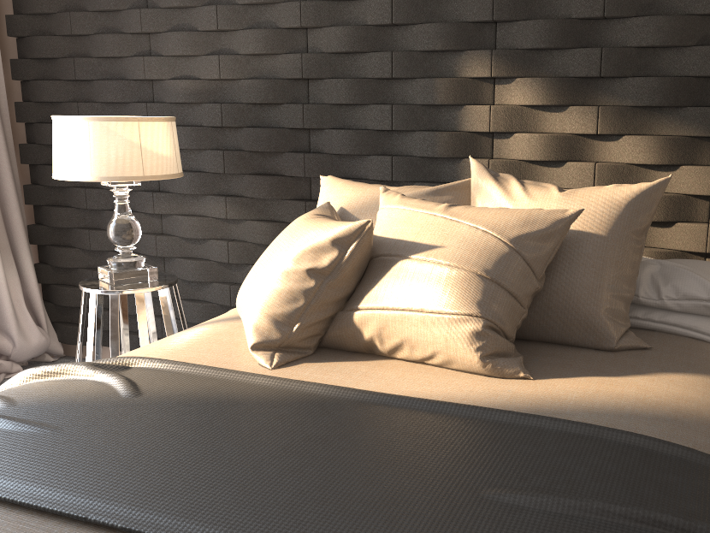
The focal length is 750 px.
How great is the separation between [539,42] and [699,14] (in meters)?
0.54

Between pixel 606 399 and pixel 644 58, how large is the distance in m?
1.40

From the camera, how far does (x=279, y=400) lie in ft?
5.50

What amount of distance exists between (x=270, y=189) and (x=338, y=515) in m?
2.22

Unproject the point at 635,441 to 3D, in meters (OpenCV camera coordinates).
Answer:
(0.54, 0.34, 1.41)

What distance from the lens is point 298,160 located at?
10.5 feet

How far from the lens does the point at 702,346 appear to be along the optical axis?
6.86ft

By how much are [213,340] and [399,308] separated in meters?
0.61

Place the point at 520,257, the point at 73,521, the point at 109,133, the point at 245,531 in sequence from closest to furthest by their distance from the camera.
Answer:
1. the point at 245,531
2. the point at 73,521
3. the point at 520,257
4. the point at 109,133

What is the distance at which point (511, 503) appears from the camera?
3.97ft

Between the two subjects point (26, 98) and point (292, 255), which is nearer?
point (292, 255)

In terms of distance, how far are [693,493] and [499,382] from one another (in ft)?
2.00

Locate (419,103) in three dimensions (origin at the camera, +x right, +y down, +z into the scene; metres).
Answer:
(0.25, -0.63, 2.92)

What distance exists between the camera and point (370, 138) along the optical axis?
3038 mm

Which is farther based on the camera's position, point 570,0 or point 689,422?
point 570,0

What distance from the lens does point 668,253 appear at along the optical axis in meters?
2.58

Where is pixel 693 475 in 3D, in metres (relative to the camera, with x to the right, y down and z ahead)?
(0.61, 0.38, 1.31)

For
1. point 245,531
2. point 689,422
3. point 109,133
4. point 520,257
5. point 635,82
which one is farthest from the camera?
point 109,133

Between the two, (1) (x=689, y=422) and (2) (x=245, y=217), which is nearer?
(1) (x=689, y=422)

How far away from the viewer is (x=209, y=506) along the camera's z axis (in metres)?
1.26

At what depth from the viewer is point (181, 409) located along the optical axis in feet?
5.41

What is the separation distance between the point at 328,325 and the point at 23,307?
7.63ft

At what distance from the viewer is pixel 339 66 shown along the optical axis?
120 inches
